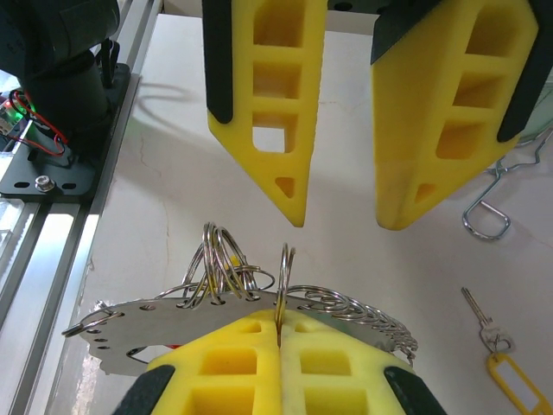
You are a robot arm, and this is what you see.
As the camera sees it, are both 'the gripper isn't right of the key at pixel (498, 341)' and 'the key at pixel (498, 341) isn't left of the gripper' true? yes
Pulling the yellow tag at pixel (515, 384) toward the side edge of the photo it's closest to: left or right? right
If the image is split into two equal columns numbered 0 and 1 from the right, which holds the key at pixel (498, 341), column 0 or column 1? column 0
